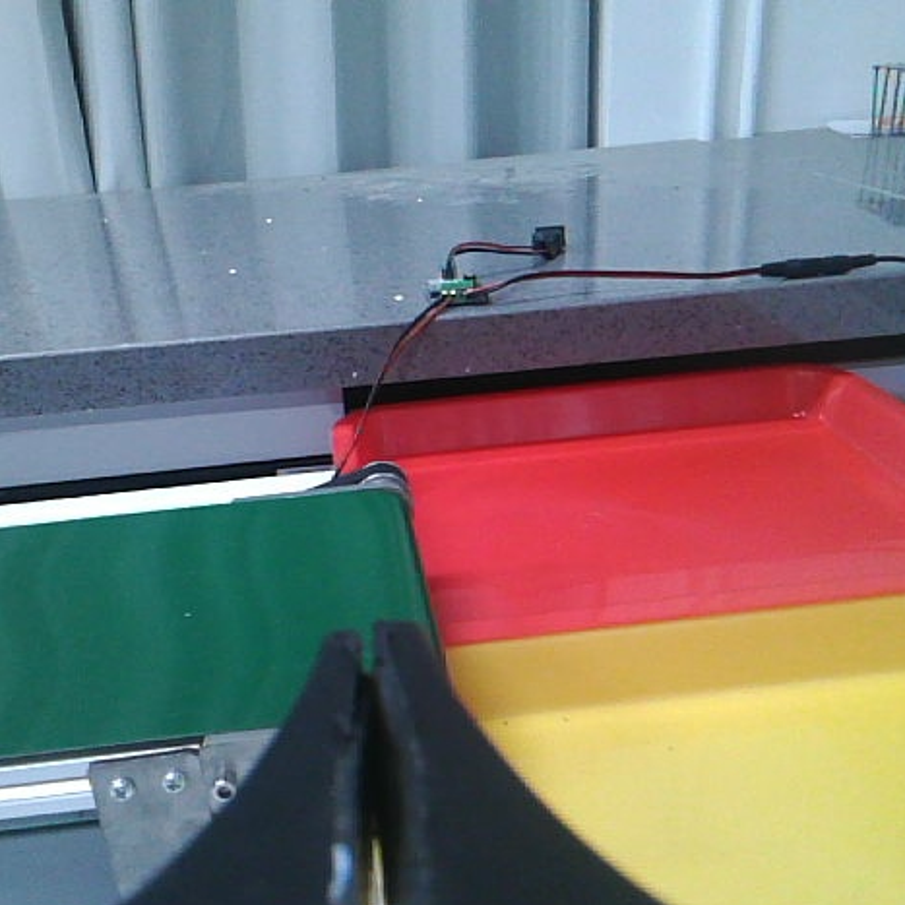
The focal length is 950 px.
alignment move for the yellow tray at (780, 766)?
=> right: 14.7cm / down: 16.1cm
How far forward of the tool tip is the yellow tray, along the tool axis?
=> 18.8cm
